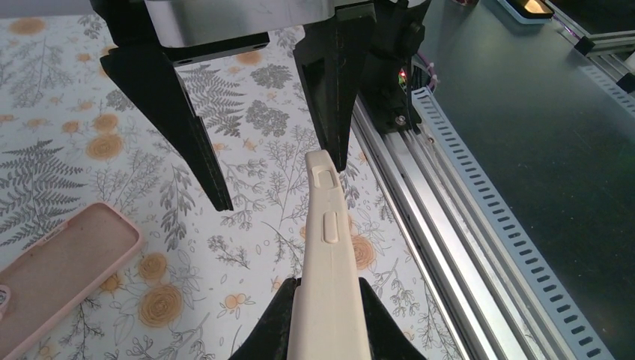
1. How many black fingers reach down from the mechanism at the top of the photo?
There are two black fingers.
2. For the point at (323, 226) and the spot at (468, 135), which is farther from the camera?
The spot at (468, 135).
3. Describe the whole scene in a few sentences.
A long cream-coloured piece rises from the bottom centre of the view, with black gripper parts around it and another black mechanism reaching in from the top. Beneath them is a pale surface printed with ferns and orange flowers, with a pinkish item at the left. A metal rail and a dark surface fill the right side.
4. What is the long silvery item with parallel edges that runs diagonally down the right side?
A metal rail
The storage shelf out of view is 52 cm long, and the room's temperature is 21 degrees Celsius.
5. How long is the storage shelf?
The storage shelf is 52 cm long.
